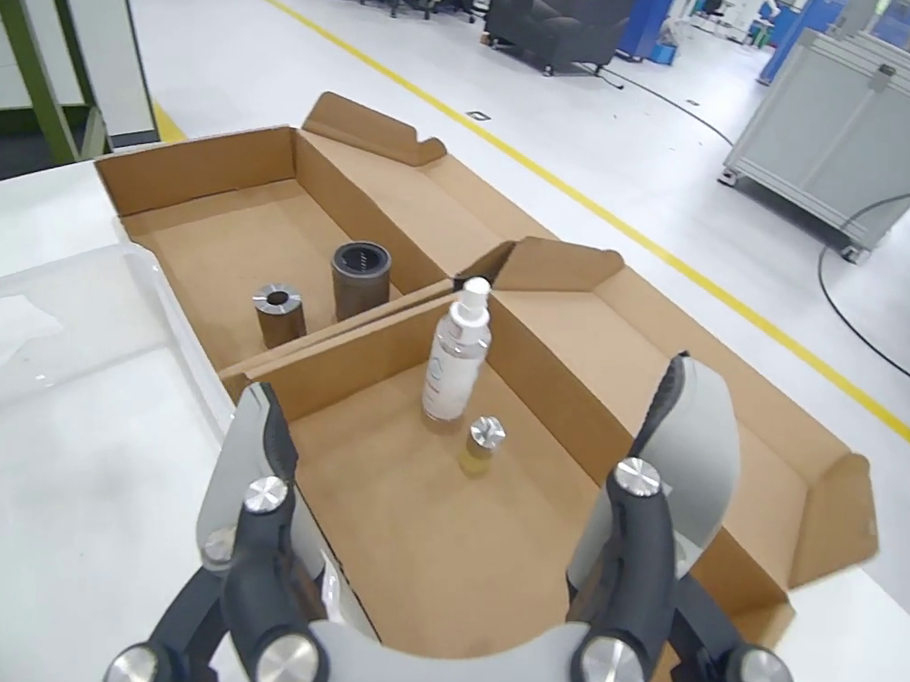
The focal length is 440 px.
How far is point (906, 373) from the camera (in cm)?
169.8
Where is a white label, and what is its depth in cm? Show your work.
Position in the image: (450, 380)
Edges: (426, 376), (470, 392)
Size in the image = √((470 − 426)² + (392 − 376)²) = 47 px
True size ≈ 3.7 cm
Distance from the camera = focal length × true size ÷ size in the image = 440 × 3.7 ÷ 47 = 34.6 cm
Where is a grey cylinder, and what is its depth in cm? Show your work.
Position in the image: (361, 267)
Edges: (333, 280), (389, 280)
Size in the image = 389 − 333 = 56 px
True size ≈ 4.8 cm
Distance from the camera = focal length × true size ÷ size in the image = 440 × 4.8 ÷ 56 = 37.7 cm
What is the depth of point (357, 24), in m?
3.193
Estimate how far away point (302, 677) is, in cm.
5.5
